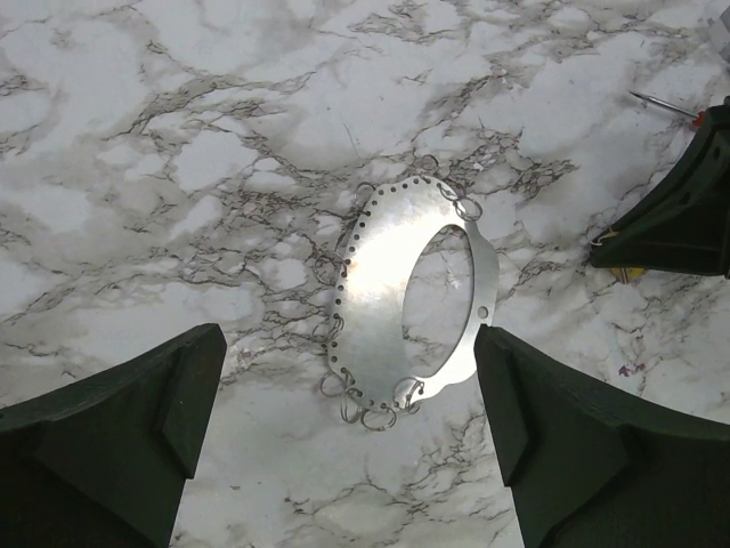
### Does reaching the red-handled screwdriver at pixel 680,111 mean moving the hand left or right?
right

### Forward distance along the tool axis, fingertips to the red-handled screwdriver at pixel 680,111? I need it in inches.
11.5 in

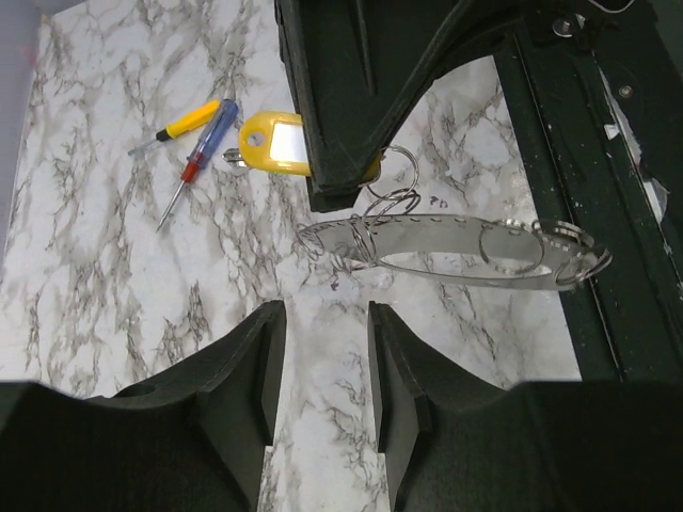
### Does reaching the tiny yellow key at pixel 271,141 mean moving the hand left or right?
left

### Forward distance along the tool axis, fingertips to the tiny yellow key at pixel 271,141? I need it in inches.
1.5 in

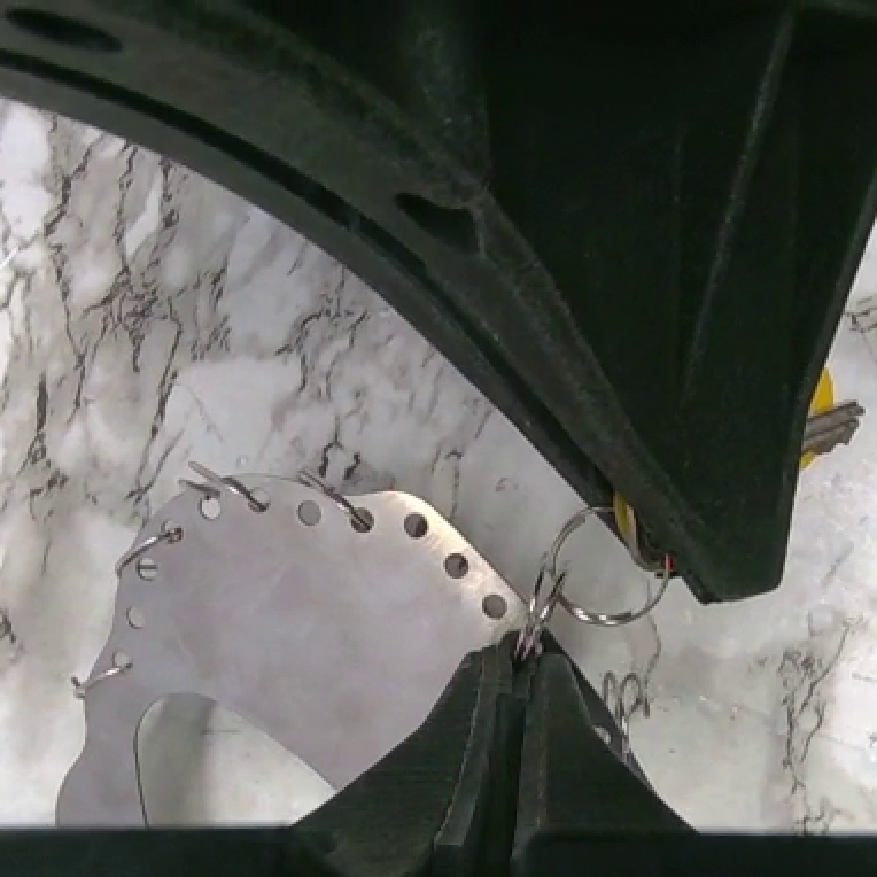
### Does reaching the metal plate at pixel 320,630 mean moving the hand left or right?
left

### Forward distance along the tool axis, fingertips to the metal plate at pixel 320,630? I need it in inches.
0.6 in

